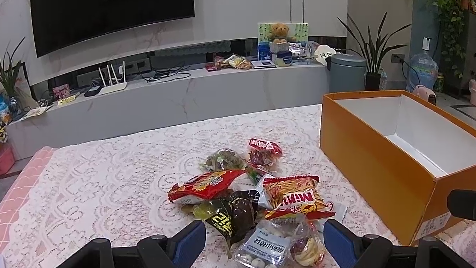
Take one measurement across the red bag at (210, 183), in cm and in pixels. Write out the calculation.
Real size ≈ 12.2 cm
Endpoints: (170, 200), (244, 171)
Size in the image = √((244 − 170)² + (200 − 171)²) = 79 px
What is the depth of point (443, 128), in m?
0.423
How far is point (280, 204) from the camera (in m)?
0.312
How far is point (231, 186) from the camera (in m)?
0.436
